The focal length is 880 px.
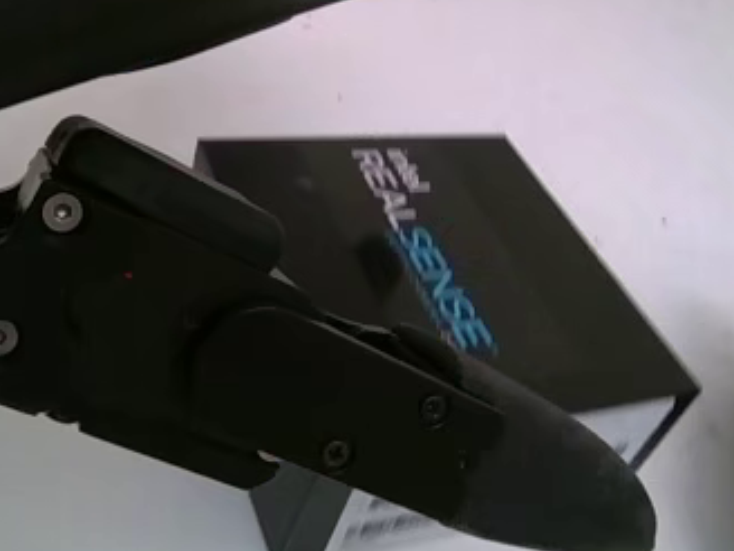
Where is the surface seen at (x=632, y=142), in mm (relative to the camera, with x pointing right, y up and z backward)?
(105, 54, -353)

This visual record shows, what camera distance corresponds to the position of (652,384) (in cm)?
19.7

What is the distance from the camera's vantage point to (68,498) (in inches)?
7.59

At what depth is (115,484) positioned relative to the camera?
19.8cm

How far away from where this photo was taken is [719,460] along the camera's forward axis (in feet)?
0.858

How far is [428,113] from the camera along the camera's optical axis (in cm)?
32.9

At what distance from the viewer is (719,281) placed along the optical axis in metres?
0.310

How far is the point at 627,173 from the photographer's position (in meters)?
0.337

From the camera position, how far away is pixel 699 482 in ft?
0.836

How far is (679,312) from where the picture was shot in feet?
0.965
